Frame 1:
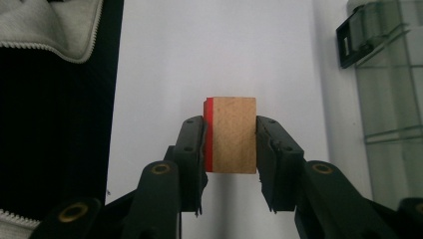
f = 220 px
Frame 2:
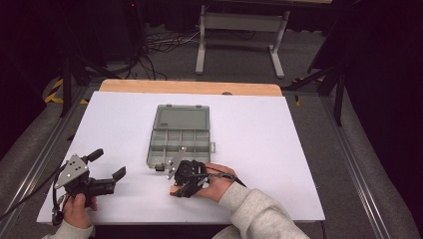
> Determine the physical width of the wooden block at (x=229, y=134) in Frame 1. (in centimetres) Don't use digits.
two centimetres
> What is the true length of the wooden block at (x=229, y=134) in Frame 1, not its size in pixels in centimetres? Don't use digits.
three centimetres
